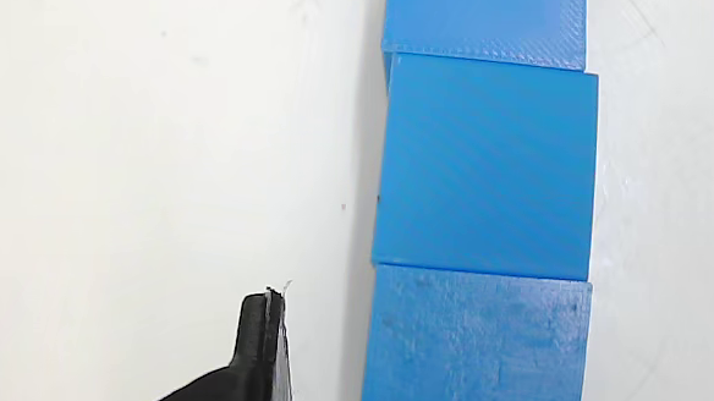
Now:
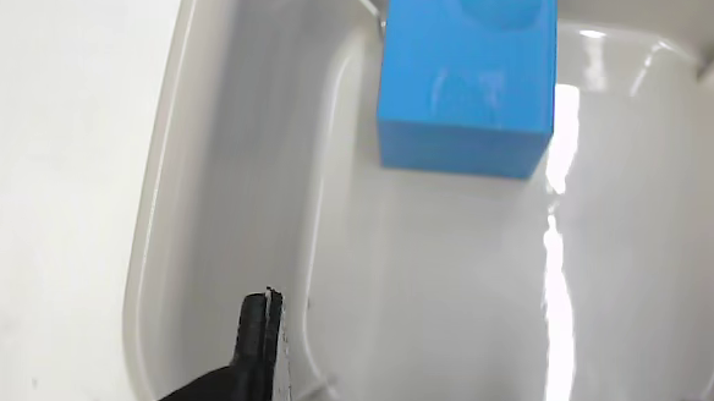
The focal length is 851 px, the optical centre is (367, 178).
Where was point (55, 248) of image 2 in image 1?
out of view
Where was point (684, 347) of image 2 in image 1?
out of view
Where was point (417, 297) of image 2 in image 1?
out of view
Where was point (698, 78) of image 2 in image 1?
out of view
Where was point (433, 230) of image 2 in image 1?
out of view
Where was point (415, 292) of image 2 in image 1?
out of view
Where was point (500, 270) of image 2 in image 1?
out of view
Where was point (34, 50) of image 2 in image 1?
out of view
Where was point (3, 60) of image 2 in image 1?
out of view
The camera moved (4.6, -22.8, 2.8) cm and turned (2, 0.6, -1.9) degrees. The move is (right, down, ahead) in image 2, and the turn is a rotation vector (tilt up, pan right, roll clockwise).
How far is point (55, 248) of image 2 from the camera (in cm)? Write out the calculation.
Same point in image 1: out of view, so can't triangulate
Depth by eye ≈ 27.7 cm
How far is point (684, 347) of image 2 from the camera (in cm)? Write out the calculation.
Same point in image 1: out of view, so can't triangulate
Depth by eye ≈ 25.8 cm
